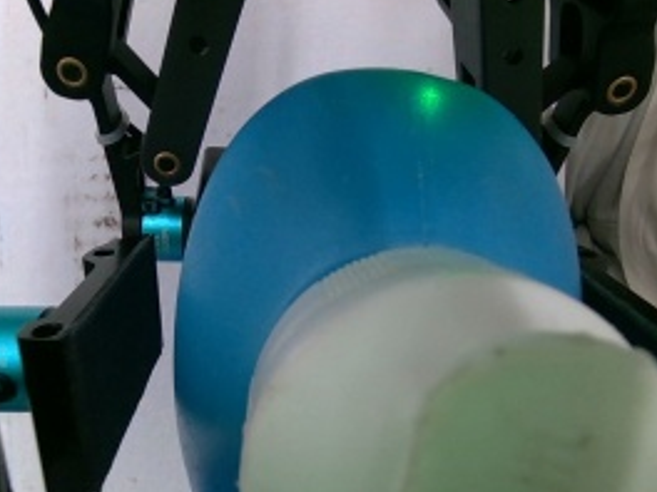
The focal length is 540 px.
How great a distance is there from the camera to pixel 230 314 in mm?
74

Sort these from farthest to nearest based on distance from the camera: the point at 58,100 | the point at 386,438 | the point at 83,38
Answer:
the point at 58,100, the point at 83,38, the point at 386,438

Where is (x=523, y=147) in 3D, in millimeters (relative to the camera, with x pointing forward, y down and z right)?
(78, -14, 27)

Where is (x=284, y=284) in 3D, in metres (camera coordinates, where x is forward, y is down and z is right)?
(0.072, 0.005, -0.006)

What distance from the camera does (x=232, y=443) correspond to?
2.91 inches

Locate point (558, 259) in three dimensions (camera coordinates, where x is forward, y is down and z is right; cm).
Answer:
(7.8, 0.2, 3.2)

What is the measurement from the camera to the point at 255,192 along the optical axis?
3.01 inches

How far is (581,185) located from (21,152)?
0.416 meters

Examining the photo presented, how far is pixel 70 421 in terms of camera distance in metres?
0.073

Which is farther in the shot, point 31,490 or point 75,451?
point 31,490

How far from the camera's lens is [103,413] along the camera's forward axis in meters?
0.079

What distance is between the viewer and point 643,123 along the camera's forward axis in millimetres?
431

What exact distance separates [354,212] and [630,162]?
1.439 feet

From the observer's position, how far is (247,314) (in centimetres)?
7.3

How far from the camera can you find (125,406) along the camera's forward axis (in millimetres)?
87

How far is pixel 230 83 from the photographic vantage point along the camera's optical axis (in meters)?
0.277

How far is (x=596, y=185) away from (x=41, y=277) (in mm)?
422

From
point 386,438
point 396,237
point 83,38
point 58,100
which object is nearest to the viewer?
point 386,438

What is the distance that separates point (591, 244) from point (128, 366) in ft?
1.568

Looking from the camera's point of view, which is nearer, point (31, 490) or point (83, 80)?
point (83, 80)

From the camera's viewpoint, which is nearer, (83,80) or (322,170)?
(322,170)

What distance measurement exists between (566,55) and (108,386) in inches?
4.79
